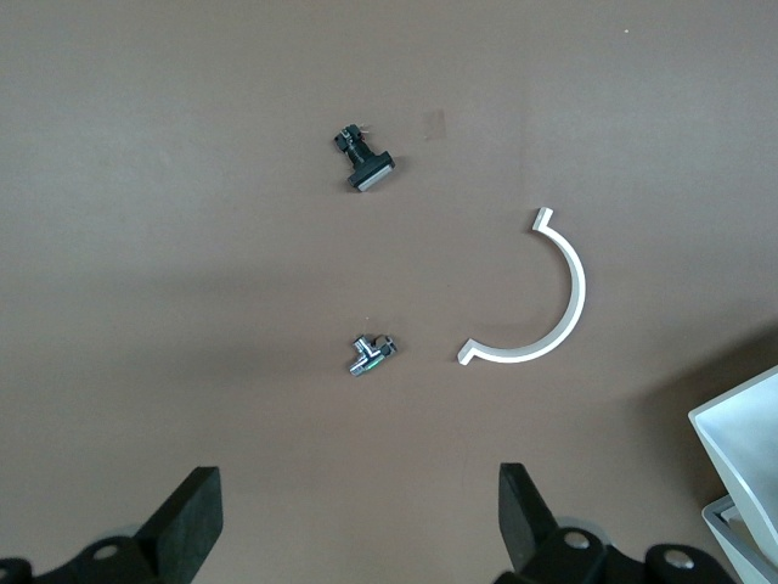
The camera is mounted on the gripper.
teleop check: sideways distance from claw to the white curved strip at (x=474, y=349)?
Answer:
It comes to 4.0 in right.
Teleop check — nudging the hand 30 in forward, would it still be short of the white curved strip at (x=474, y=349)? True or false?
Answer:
False.
